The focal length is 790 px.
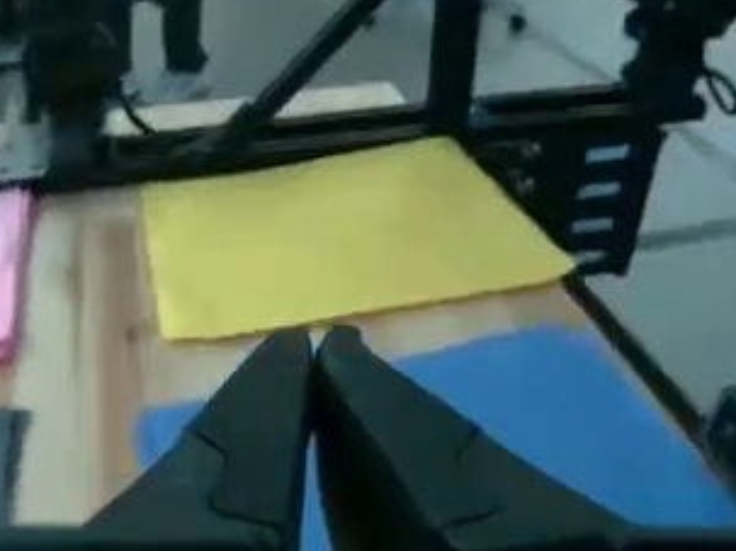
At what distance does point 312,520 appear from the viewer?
6.5cm

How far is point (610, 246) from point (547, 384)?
0.32 m

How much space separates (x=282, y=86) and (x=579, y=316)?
294mm

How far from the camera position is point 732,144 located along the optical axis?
1725 mm

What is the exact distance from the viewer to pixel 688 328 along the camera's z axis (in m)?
1.30

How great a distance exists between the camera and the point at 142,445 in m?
0.45

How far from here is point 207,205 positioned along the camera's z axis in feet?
2.03

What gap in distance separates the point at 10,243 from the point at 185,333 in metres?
0.19

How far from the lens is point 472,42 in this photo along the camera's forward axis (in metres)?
0.65

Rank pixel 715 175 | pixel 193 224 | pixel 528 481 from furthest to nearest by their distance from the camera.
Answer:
pixel 715 175, pixel 193 224, pixel 528 481

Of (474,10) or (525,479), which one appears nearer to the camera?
(525,479)

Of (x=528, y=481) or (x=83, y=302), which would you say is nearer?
(x=528, y=481)

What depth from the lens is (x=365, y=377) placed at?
90 millimetres

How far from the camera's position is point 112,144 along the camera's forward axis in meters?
0.68

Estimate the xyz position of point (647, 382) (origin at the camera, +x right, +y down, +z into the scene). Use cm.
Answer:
(16.1, 6.2, 49.8)

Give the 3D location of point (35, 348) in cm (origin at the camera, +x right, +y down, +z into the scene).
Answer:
(-22.8, 5.0, 51.3)

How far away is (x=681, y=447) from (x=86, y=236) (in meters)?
0.44

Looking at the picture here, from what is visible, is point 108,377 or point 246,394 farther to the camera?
point 108,377

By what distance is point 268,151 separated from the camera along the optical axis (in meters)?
0.66

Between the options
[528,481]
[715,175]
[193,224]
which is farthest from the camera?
[715,175]

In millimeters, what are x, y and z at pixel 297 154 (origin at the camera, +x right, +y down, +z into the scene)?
(-62, -103, 664)

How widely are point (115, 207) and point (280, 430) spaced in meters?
0.61

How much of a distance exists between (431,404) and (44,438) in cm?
43.1
